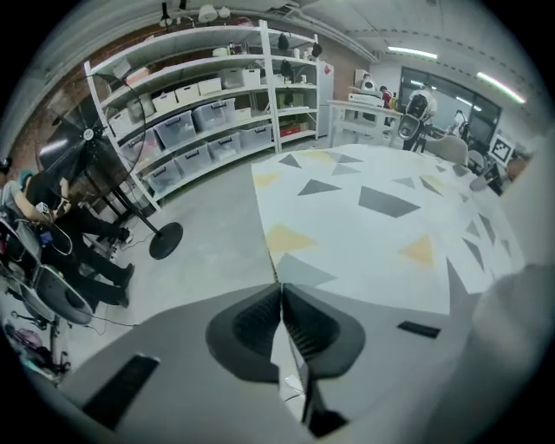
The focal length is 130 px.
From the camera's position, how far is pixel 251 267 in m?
0.83

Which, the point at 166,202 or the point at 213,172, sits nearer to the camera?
the point at 166,202

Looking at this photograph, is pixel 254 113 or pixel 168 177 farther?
pixel 254 113

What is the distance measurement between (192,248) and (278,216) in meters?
1.10

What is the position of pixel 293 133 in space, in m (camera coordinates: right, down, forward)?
(0.250, -1.605, 2.136)

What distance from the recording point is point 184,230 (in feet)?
3.55

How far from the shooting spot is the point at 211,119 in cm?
121.0

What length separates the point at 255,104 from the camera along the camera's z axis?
5.872 ft

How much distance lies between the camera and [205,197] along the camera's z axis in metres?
1.38

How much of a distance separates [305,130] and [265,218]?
111.87 inches

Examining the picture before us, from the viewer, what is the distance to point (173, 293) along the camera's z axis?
0.71 m

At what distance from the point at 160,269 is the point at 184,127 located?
56.06 inches

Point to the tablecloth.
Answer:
(381,225)

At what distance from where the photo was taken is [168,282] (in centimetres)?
76.5

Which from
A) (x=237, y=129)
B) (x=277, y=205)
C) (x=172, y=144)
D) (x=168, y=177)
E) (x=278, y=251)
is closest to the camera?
(x=278, y=251)

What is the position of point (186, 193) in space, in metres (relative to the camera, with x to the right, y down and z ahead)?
(-1.214, -0.362, 1.486)

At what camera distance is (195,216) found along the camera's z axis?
1.20m

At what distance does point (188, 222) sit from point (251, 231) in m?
0.70
